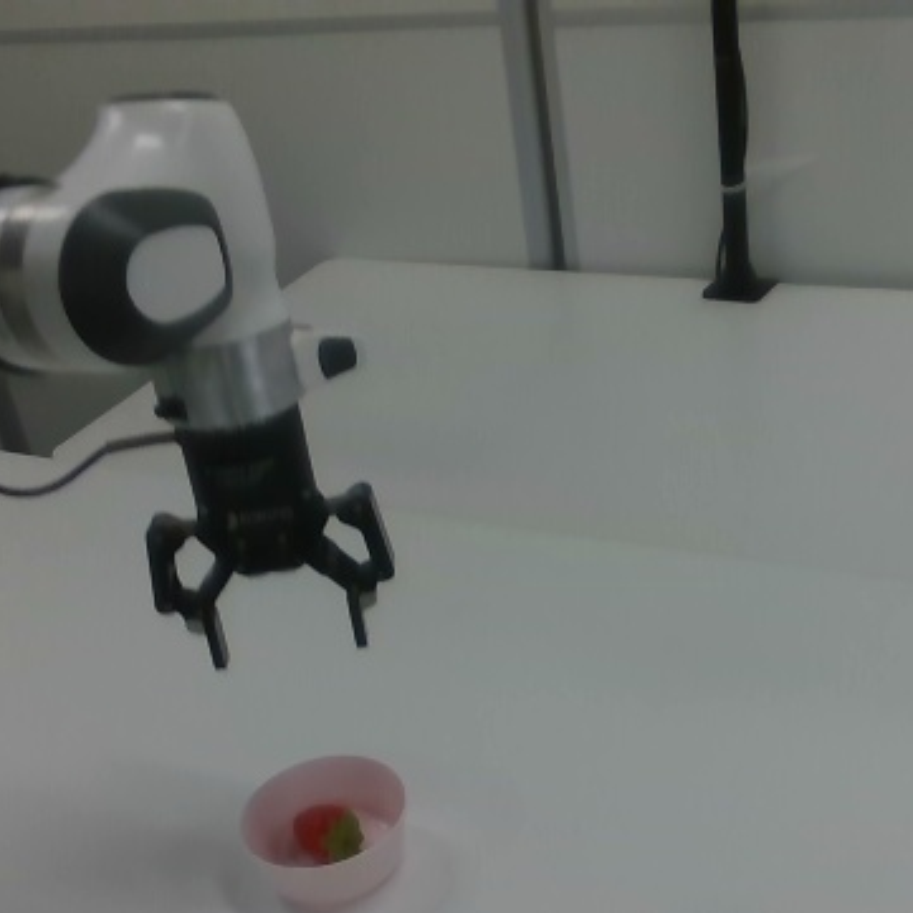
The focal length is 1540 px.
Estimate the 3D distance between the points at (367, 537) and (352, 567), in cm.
3.5
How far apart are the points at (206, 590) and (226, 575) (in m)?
0.019
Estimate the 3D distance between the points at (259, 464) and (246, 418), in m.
0.028
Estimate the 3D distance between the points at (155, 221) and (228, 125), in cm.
9.5
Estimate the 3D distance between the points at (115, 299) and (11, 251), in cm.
6.0
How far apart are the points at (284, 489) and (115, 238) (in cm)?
19.8
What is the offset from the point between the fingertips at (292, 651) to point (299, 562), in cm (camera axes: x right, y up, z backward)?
1.0, 5.6, 3.6
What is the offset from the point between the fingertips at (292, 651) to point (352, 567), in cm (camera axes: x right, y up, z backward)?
4.1, 5.4, 1.6
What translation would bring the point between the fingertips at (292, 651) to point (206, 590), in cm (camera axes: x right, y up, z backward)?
-4.9, 3.9, 3.3
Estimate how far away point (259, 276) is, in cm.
87.7
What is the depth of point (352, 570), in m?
0.968
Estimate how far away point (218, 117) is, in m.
0.841
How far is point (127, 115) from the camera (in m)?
0.821
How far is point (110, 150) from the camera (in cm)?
80.9
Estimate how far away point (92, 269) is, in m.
0.768
